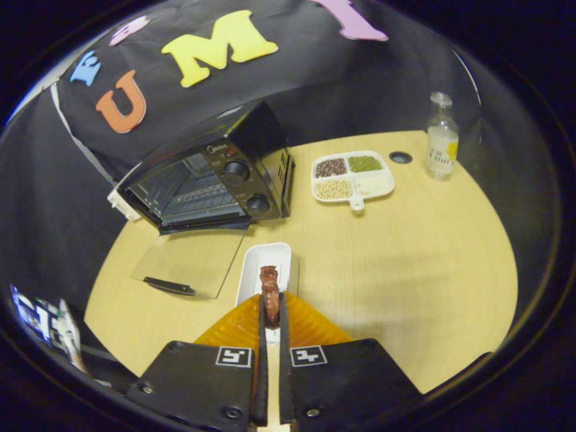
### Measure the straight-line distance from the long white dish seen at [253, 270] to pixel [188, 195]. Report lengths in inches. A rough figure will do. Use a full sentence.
Between the long white dish seen at [253, 270] and pixel [188, 195], the distance is 13 inches.

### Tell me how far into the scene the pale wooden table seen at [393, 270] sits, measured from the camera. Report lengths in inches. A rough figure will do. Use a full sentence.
Relative to the camera, the pale wooden table seen at [393, 270] sits at a depth of 9 inches.

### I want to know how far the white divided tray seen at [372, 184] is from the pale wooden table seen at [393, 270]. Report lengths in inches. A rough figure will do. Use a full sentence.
The distance from the white divided tray seen at [372, 184] to the pale wooden table seen at [393, 270] is 7 inches.

